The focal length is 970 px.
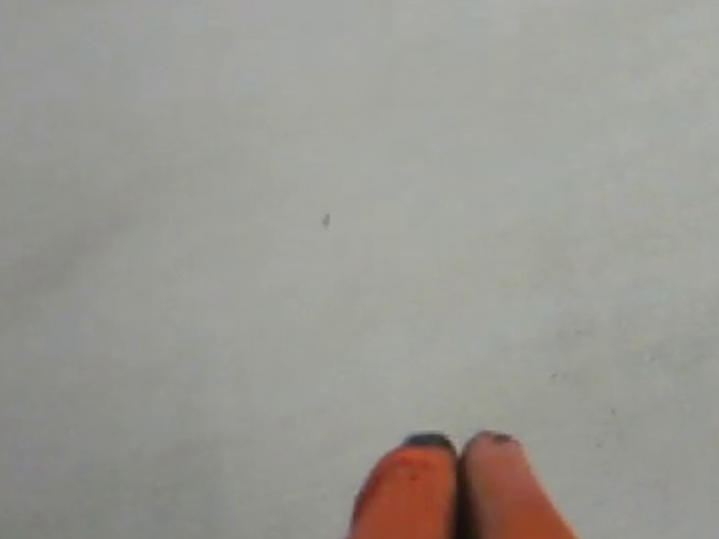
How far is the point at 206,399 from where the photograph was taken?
392mm

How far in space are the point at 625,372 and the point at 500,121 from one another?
133 millimetres

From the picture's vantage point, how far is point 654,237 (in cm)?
38.5

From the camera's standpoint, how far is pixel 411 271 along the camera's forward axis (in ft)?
1.317

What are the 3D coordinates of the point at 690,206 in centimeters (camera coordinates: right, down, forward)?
(13.6, -2.6, 38.9)

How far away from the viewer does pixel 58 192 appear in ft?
1.520

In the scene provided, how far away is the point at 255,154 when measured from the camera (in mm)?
450

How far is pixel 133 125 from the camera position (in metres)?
0.476

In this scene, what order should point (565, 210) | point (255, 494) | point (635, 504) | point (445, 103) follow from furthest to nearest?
point (445, 103) > point (565, 210) > point (255, 494) > point (635, 504)

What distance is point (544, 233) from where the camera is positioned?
397 millimetres

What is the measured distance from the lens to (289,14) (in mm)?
493

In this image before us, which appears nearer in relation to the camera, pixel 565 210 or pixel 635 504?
pixel 635 504

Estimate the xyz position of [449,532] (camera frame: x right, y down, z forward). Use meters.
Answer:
(0.009, 0.025, 0.093)

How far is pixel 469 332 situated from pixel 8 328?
19.6cm

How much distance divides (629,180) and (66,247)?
0.813 ft

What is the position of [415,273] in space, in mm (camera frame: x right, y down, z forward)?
(23, 2, 400)

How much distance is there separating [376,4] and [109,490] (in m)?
0.260

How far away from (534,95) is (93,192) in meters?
0.206

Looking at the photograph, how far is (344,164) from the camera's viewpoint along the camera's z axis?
0.437 meters

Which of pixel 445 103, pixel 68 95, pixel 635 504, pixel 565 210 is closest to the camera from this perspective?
pixel 635 504

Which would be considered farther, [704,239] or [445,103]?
[445,103]

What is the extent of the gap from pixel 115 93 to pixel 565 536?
0.436 m
